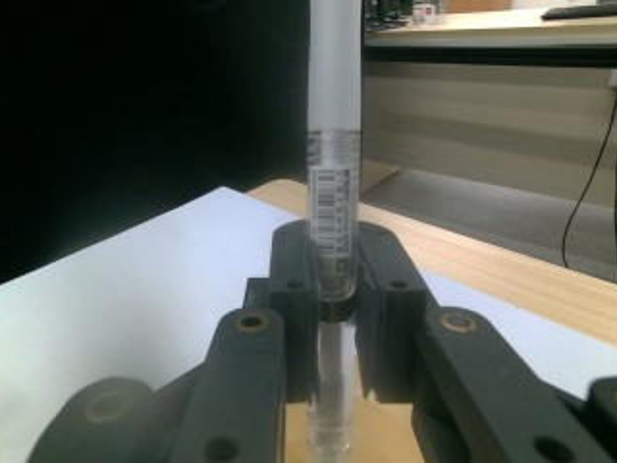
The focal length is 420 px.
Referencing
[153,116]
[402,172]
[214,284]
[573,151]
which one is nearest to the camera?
[214,284]

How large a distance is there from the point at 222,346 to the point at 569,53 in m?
1.01

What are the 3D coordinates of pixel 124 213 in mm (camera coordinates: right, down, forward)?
(-328, -32, 734)

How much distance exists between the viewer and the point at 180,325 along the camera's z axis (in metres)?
0.34

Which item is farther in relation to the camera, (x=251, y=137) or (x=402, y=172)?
(x=402, y=172)

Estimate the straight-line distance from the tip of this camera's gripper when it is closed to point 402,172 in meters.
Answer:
1.63

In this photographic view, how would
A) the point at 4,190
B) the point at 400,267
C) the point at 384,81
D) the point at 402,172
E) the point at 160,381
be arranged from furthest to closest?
the point at 402,172 → the point at 384,81 → the point at 4,190 → the point at 160,381 → the point at 400,267

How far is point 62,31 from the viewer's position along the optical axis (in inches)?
23.17

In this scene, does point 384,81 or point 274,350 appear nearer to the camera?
point 274,350

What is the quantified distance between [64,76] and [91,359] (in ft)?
1.59

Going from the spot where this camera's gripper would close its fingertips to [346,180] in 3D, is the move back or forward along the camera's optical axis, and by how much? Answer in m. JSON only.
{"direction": "back", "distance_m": 0.025}

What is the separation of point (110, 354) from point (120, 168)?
470 millimetres

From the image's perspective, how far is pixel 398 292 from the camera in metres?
0.07

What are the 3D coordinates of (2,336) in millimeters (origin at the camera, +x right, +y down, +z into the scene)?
(-263, 91, 349)

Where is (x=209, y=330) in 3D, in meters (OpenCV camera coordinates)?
(-0.079, 0.079, 0.329)

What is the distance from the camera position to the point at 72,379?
300 millimetres

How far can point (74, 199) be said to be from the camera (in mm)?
673

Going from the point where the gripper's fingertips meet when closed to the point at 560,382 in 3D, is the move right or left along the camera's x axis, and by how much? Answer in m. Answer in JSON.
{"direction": "right", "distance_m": 0.148}

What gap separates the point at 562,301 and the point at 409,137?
129.5 centimetres

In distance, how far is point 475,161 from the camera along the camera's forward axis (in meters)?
1.43

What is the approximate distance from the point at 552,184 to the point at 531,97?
26.9 centimetres

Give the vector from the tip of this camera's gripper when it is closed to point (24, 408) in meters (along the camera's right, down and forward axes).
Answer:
(-0.202, 0.116, 0.169)

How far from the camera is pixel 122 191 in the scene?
0.72m

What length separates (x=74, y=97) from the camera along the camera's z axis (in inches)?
24.72

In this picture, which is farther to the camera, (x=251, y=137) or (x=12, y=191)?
(x=251, y=137)

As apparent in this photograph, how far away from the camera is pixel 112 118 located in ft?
2.21
